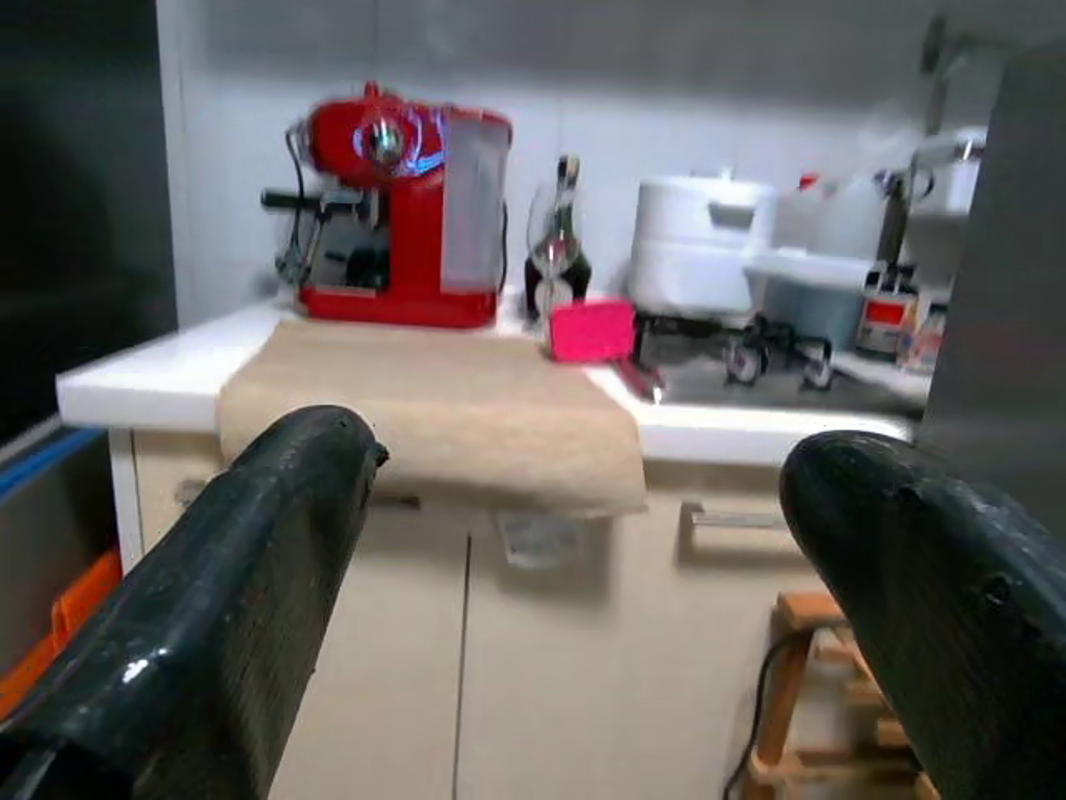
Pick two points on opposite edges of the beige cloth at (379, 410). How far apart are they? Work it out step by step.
Real span ~ 33.2 cm
Edges: (221, 394), (636, 436)
Span in pixels = sqrt((636 - 221)**2 + (436 - 394)**2) = 417 px
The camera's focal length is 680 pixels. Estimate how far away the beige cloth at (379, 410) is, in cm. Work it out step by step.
Distance from the camera = focal length * real span / span in pixels = 680 * 33.2 / 417 = 54.1 cm
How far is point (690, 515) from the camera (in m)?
0.601
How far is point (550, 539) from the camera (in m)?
0.593
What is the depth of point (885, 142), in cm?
108.7
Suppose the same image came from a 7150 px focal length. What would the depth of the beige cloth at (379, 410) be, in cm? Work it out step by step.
Distance from the camera = focal length * real span / span in pixels = 7150 * 33.2 / 417 = 569.3 cm
